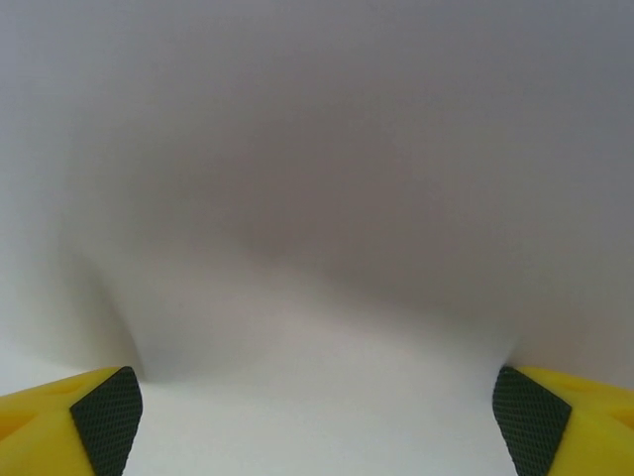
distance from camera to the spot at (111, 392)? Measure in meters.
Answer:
Its depth is about 0.082m.
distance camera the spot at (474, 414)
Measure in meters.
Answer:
Roughly 0.098m from the viewpoint.
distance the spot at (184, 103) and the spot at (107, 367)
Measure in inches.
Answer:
I'd say 2.5in.
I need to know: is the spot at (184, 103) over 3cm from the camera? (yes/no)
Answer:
Yes
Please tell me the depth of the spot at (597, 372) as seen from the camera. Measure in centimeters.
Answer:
8.9cm or so.
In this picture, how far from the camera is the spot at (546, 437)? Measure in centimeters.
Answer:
About 7.4cm.
